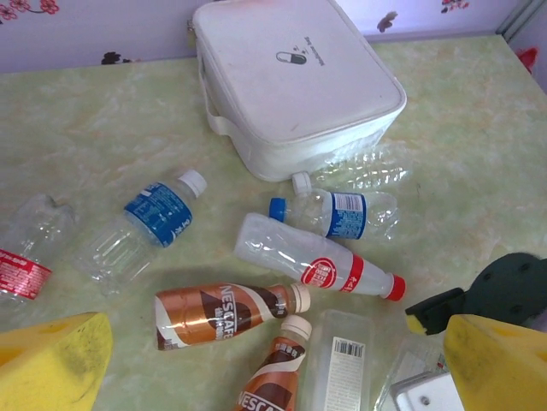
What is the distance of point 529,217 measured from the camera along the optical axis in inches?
19.72

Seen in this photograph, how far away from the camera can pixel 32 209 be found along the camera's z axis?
1.112 feet

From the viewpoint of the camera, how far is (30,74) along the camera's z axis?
18.77 inches

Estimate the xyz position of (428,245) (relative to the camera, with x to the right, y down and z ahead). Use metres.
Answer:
(0.211, 0.054, 0.454)

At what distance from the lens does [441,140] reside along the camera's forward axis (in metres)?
0.540

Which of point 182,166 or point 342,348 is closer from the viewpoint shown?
point 342,348

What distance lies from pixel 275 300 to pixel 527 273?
0.747ft

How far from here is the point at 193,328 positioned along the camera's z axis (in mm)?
311

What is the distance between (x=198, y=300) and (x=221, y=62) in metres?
0.287

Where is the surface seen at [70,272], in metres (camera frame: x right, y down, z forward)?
(-0.226, 0.075, 0.371)

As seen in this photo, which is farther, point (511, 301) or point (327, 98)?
point (327, 98)

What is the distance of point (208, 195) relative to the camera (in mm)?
436

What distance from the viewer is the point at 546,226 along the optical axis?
498mm

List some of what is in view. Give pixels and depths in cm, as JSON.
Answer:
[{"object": "blue-labelled bottle", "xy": [146, 224], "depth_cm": 34.5}, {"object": "barcode", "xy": [349, 348], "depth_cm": 32.4}, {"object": "red-capped bottle", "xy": [316, 261], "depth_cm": 36.7}]

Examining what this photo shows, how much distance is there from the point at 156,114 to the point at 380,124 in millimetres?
311

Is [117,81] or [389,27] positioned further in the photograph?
[389,27]

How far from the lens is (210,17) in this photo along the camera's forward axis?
1.457 feet

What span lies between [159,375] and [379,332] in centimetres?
24.8
